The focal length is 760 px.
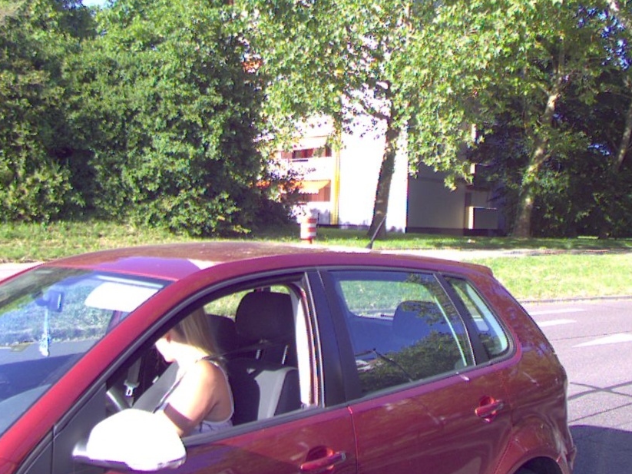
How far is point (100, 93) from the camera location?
2185 centimetres

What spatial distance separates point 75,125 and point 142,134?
193 centimetres

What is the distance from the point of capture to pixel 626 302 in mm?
16994

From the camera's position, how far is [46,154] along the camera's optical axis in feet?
67.0

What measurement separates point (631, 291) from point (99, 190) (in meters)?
14.0

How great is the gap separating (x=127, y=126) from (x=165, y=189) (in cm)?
222

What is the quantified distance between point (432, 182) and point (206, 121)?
88.9 feet

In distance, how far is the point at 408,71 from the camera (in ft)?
71.6

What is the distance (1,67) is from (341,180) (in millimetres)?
29781

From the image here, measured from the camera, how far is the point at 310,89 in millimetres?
21601

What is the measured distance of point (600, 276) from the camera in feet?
65.5

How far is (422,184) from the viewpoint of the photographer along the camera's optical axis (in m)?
46.8

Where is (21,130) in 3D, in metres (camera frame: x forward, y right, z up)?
(19.71, -7.88, 2.74)

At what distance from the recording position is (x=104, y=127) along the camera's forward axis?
70.9 ft

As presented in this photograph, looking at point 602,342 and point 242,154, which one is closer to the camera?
point 602,342

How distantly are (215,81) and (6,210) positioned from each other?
7.55m

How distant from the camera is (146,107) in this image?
2200cm

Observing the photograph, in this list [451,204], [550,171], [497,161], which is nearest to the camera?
[550,171]

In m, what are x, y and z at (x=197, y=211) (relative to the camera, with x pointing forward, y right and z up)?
(21.88, -3.47, 0.71)

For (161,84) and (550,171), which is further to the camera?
(550,171)

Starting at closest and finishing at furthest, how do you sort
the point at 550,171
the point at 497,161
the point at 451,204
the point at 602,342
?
the point at 602,342
the point at 550,171
the point at 497,161
the point at 451,204

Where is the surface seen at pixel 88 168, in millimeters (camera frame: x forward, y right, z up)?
(22208, -6828, 1967)

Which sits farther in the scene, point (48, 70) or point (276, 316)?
point (48, 70)
